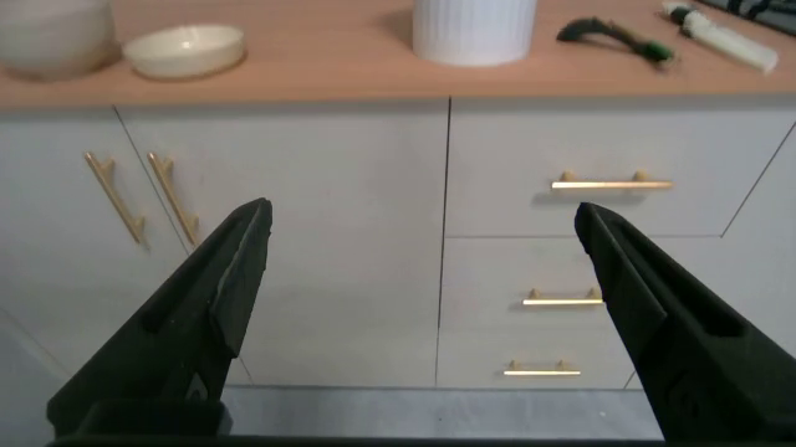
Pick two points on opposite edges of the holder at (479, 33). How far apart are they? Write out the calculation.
True size ≈ 12.2 cm
Edge pixels: (413, 33), (531, 33)
Apparent size = 531 - 413 = 118 px
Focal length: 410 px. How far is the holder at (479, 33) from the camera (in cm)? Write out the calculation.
Depth = focal length · true size / apparent size = 410 · 12.2 / 118 = 42.4 cm
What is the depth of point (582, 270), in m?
0.589
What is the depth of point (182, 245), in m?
0.566
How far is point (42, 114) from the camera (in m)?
0.432
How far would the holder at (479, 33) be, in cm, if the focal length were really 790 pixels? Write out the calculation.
Depth = focal length · true size / apparent size = 790 · 12.2 / 118 = 81.7 cm
